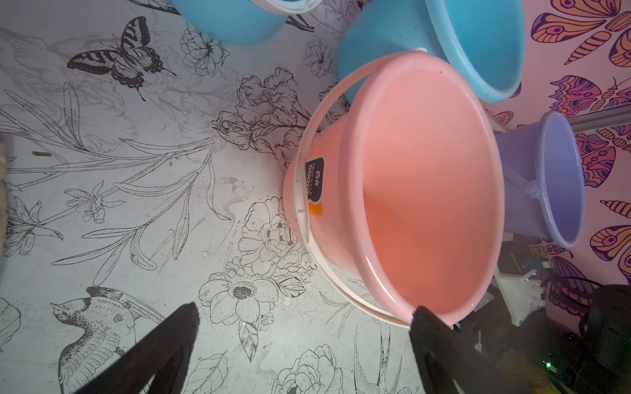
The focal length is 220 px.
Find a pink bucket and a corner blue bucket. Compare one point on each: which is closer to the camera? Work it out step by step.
Pink bucket: pixel (404, 132), depth ~ 25.1 cm
Corner blue bucket: pixel (544, 189), depth ~ 30.8 cm
Depths: 25.1 < 30.8
Closer: pink bucket
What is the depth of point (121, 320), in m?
0.223
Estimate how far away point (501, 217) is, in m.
0.231
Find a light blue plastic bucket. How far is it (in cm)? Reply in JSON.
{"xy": [474, 33], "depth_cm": 31.7}
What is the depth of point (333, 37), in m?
0.379
